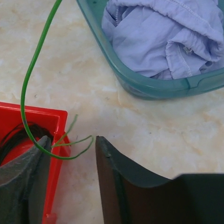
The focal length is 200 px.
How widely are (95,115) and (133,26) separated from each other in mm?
155

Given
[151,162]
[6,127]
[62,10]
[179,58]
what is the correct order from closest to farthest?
1. [6,127]
2. [151,162]
3. [179,58]
4. [62,10]

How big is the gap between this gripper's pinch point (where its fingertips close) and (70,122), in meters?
0.176

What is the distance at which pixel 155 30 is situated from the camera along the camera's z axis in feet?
1.038

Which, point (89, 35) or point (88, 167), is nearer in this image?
point (88, 167)

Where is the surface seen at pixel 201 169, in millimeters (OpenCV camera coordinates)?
(122, 79, 300)

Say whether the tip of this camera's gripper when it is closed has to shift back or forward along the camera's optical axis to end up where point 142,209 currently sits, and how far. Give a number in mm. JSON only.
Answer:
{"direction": "back", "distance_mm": 92}

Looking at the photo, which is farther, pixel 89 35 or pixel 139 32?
pixel 89 35

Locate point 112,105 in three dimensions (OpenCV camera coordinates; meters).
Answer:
(0.000, -0.011, 0.335)

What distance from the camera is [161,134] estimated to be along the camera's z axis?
0.318 meters

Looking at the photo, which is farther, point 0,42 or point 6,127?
point 0,42

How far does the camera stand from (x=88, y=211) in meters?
0.263

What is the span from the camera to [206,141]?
0.318 m

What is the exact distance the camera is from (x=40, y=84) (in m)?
0.345

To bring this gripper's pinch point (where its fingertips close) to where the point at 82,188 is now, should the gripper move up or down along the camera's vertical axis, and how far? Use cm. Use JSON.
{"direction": "down", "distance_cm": 8.5}

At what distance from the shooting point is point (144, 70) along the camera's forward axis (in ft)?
1.030

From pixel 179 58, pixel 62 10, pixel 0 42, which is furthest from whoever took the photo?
pixel 62 10

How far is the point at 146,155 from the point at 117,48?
181 mm

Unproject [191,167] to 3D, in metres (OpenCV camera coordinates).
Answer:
(0.109, 0.078, 0.299)

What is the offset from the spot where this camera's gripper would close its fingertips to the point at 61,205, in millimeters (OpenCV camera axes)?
(-39, 105, 117)

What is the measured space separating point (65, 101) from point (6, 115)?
0.353 feet

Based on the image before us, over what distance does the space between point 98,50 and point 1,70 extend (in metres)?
0.188

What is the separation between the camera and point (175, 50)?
0.321 meters

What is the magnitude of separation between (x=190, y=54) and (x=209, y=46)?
2.7cm

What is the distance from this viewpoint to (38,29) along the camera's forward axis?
1.328 feet

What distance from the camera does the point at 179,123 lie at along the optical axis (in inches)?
12.91

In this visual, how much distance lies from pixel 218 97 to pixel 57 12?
1.167 feet
